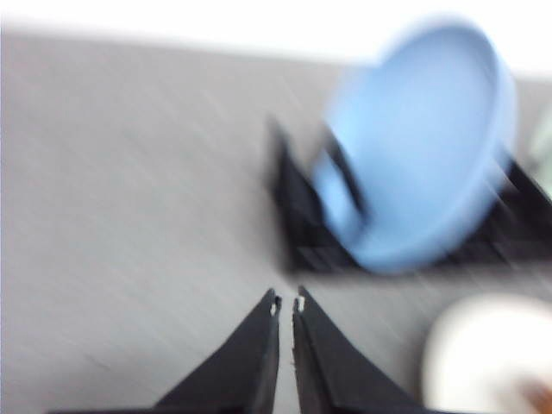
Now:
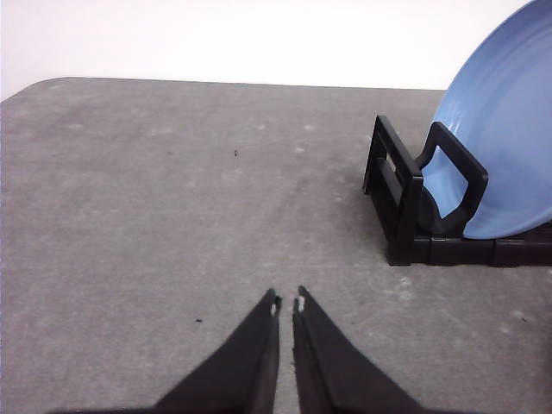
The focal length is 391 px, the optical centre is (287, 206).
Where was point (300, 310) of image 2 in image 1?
on the gripper
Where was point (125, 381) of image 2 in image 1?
out of view
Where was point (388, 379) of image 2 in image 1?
on the gripper
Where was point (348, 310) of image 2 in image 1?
hidden
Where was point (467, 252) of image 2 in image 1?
[349, 266]
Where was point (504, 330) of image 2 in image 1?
[370, 342]
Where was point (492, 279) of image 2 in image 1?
[368, 289]
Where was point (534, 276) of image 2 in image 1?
[403, 284]
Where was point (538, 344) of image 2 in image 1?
[395, 354]
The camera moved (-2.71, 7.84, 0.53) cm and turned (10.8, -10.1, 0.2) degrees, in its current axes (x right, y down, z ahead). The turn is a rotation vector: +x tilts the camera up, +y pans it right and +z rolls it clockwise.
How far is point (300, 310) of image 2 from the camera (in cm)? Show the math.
Same point in image 1: it moves with the camera, so can't triangulate
Depth by eye ≈ 10.7 cm
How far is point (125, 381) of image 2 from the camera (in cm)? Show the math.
Same point in image 1: out of view, so can't triangulate
Depth by eye ≈ 21.7 cm
